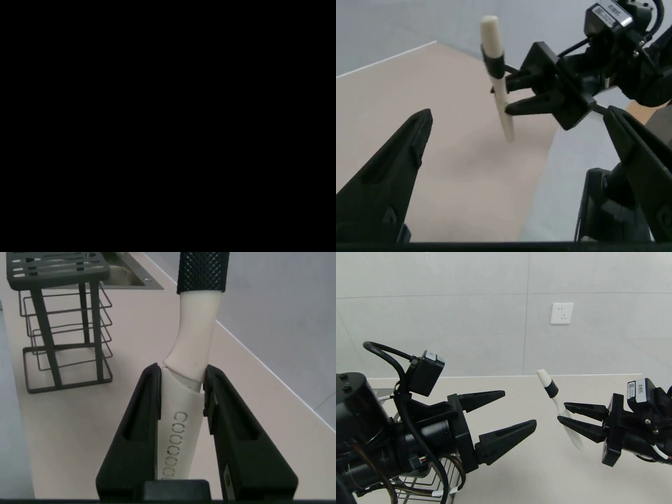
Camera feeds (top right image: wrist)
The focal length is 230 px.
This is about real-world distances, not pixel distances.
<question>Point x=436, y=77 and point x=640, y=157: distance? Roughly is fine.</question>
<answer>It's about 75 centimeters.</answer>
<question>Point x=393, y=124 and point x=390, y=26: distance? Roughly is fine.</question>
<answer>It's about 39 centimeters.</answer>
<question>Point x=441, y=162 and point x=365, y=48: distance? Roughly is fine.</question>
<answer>It's about 46 centimeters.</answer>
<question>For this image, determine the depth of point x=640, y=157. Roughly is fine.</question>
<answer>Roughly 10 centimeters.</answer>
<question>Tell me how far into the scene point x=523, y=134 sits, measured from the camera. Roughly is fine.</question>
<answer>Maybe 67 centimeters.</answer>
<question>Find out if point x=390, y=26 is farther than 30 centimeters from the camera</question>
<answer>yes</answer>
